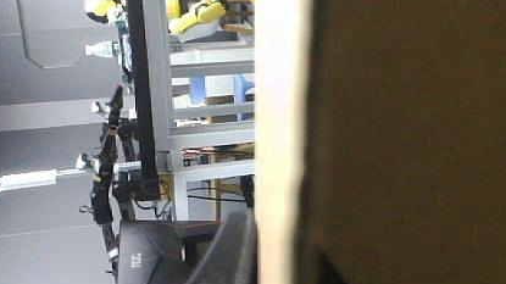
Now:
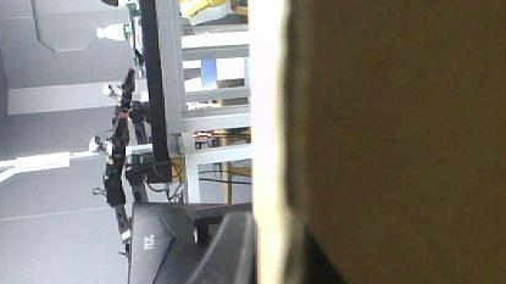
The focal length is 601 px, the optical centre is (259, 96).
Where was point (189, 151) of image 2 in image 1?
[177, 169]
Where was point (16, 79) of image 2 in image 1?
[3, 96]
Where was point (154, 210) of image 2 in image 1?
[141, 228]
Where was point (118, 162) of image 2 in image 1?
[106, 180]
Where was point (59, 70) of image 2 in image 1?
[46, 86]
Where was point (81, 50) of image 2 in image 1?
[68, 67]
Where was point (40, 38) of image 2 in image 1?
[28, 55]
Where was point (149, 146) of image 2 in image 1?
[137, 164]
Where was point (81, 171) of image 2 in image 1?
[67, 188]
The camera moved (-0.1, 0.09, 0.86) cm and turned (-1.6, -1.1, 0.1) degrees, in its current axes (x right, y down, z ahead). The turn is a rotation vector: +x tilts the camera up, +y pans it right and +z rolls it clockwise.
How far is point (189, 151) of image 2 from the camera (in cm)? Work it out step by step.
Same point in image 1: (177, 169)
Lens distortion: small
Without the rotation = (177, 169) rotated by (1.6, 1.1, -0.1) degrees = (189, 152)
Shift in y = 152 - 151 = 1 px, too small to triangulate
Depth ≈ 213.9 cm
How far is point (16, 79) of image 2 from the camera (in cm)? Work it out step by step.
Same point in image 1: (3, 96)
Lens distortion: small
Without the rotation = (3, 96) rotated by (1.6, 1.1, -0.1) degrees = (16, 80)
Shift in y = 80 - 79 = 1 px, too small to triangulate
Depth ≈ 526.7 cm
